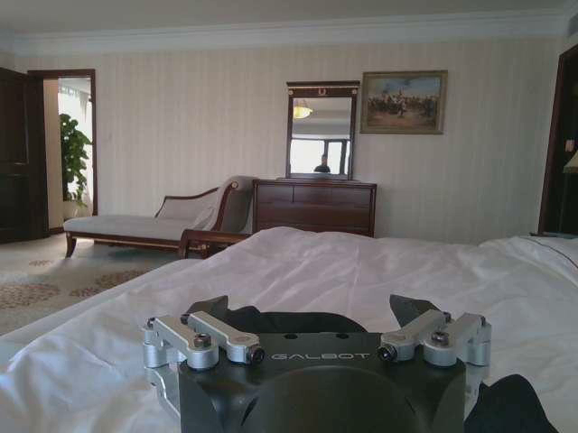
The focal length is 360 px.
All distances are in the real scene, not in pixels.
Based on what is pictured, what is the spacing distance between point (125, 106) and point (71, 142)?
1.552 metres

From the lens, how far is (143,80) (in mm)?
3867

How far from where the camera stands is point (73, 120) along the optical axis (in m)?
4.818

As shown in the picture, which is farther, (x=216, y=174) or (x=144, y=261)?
(x=216, y=174)

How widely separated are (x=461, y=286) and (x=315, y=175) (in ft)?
9.110

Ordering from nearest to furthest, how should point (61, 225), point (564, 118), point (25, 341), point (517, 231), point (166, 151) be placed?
1. point (25, 341)
2. point (564, 118)
3. point (517, 231)
4. point (166, 151)
5. point (61, 225)

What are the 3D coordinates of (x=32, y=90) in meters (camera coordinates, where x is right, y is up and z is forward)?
(-2.943, 1.491, 4.044)

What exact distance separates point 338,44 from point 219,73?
1.241 m

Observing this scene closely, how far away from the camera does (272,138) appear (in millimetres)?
3689

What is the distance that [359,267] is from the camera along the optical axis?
1073 millimetres

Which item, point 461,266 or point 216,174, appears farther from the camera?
point 216,174

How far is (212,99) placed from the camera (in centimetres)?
375.5

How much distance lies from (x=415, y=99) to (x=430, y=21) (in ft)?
2.351

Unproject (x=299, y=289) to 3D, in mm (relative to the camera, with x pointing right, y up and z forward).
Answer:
(23, -164, 858)

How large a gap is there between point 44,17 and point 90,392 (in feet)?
14.532

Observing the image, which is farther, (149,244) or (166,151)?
(166,151)

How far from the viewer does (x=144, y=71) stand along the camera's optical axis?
12.642 feet

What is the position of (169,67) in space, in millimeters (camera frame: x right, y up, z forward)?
(-1290, 1650, 3799)

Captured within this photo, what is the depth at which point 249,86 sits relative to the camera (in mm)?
3672

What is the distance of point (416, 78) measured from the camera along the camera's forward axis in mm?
3371

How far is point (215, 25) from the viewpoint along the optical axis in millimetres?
3624

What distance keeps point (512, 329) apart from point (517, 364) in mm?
146

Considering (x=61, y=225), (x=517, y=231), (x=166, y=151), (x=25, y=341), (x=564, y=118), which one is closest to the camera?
(x=25, y=341)
